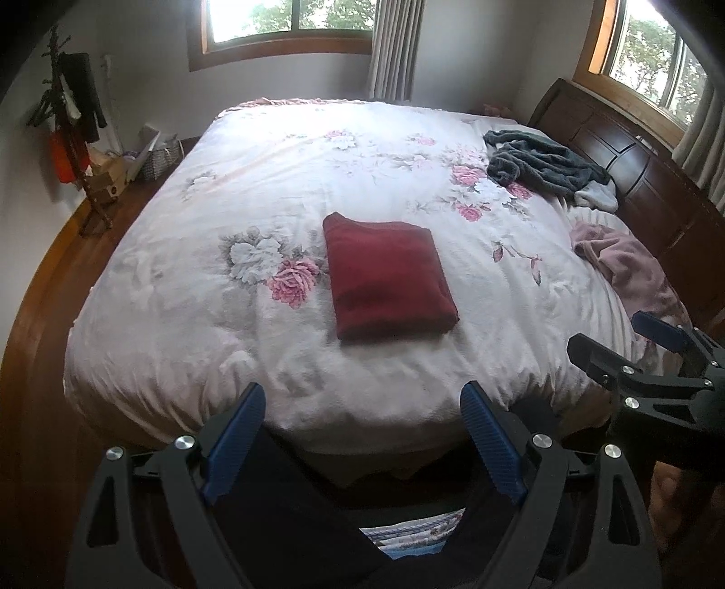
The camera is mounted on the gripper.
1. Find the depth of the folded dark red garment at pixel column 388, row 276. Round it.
Around 53 cm.
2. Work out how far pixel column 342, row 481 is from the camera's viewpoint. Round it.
Approximately 57 cm.
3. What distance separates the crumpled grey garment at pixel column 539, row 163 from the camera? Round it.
That's 88 cm.
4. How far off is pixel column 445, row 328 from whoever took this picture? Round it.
52 cm.
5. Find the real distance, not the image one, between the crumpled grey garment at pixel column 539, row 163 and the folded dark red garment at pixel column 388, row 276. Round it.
It comes to 95 cm.
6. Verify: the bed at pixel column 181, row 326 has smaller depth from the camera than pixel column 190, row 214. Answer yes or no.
yes
